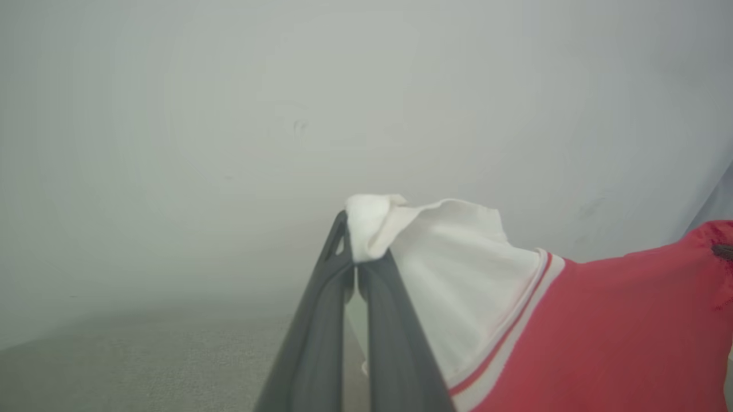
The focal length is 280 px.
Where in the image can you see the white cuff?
(371,223)

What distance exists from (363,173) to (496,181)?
265 millimetres

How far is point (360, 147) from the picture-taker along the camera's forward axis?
47.7cm

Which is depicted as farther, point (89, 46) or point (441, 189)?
point (441, 189)

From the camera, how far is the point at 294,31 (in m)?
0.397

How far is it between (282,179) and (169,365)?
29.0 centimetres

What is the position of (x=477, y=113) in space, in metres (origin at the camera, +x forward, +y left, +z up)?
(0.492, -0.196, 0.140)

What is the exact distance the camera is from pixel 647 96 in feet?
1.766

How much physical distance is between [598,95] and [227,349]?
29.42 inches

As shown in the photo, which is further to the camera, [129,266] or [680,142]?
[680,142]

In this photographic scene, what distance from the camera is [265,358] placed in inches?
13.75

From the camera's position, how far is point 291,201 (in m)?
0.493

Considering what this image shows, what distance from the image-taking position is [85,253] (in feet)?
1.541

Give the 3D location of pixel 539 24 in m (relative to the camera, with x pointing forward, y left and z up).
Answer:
(0.453, -0.285, 0.277)

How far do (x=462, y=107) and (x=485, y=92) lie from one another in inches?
1.82

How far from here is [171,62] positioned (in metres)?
0.384

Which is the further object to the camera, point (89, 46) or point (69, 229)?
point (69, 229)

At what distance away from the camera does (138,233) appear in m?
0.471
